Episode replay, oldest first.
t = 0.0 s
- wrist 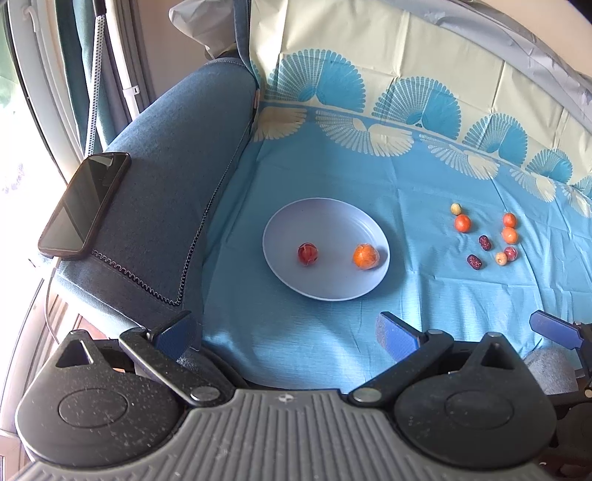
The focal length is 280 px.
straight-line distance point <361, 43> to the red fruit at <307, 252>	55.3 cm.
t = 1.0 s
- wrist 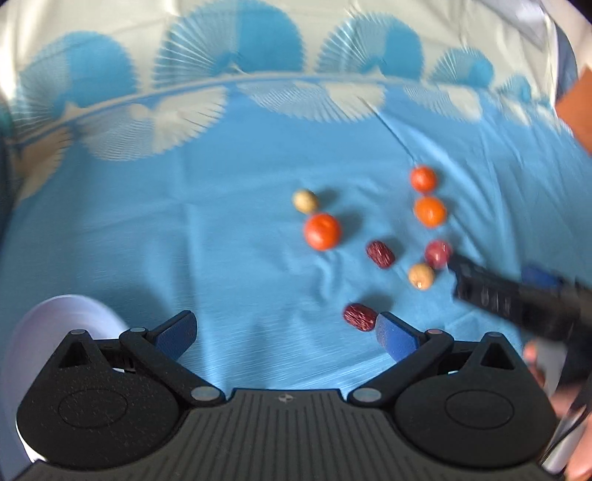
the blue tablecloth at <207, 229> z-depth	27.6 cm.
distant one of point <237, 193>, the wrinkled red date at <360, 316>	Point <237, 193>.
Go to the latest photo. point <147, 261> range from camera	25.4 cm.
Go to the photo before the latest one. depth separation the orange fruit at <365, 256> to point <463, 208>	12.1 cm.
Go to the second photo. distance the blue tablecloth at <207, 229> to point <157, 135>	20.3 cm.
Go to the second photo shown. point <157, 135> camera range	35.5 cm.
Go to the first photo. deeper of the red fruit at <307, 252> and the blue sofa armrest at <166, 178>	The red fruit.
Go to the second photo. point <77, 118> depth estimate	33.4 cm.
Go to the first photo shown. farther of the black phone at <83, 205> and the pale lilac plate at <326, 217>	The pale lilac plate.
